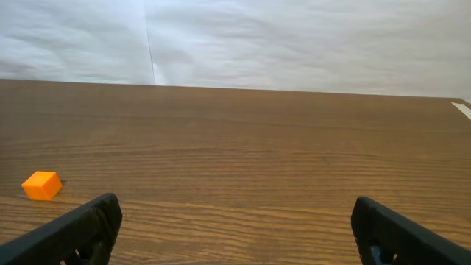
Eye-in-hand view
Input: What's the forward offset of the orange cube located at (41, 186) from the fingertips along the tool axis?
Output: 15.4 centimeters.
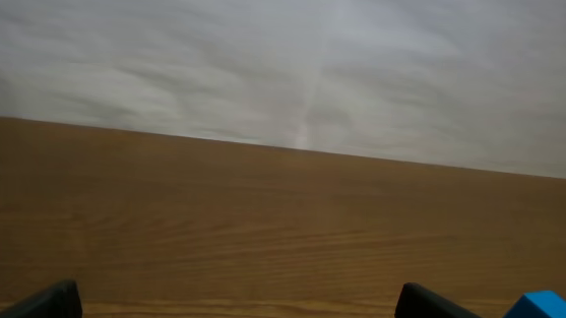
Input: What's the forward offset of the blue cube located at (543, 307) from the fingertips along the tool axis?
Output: 11.1 centimeters.
